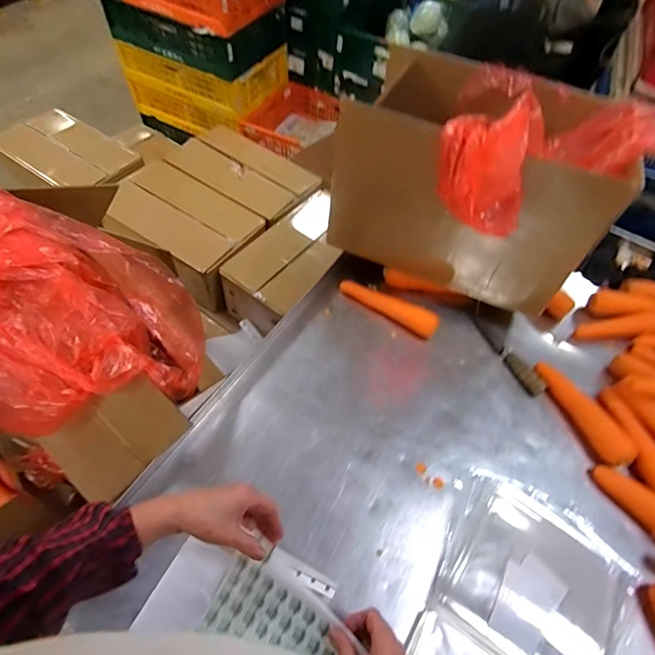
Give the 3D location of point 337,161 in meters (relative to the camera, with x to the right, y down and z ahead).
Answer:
(0.018, -0.280, 0.724)

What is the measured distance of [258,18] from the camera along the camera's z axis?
1.53 metres

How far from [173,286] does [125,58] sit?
1428 mm

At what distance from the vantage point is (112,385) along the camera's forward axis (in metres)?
0.58

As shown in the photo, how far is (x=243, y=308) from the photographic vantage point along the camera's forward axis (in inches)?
42.36

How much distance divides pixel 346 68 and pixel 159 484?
173.4cm

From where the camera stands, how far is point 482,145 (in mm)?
531

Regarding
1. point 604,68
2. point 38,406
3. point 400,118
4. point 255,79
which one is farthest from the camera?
point 255,79

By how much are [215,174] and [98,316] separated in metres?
0.80

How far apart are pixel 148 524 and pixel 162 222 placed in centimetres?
85.9

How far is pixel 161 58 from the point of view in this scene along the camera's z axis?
64.10 inches

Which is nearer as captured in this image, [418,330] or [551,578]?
[551,578]

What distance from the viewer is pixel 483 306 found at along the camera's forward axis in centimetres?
85.4

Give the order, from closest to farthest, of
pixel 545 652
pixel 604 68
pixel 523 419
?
1. pixel 545 652
2. pixel 523 419
3. pixel 604 68

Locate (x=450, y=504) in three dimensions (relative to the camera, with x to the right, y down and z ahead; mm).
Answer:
(188, 268, 655)

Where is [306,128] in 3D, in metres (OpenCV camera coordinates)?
(-0.095, -0.909, 1.955)

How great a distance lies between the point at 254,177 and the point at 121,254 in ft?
2.27

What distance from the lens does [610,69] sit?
1.38 metres

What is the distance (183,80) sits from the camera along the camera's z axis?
5.549 feet

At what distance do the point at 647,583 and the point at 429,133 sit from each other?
758 mm

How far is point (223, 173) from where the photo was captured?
125.5cm

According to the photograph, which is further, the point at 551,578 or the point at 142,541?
the point at 551,578

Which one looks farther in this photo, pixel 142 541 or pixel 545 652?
pixel 545 652
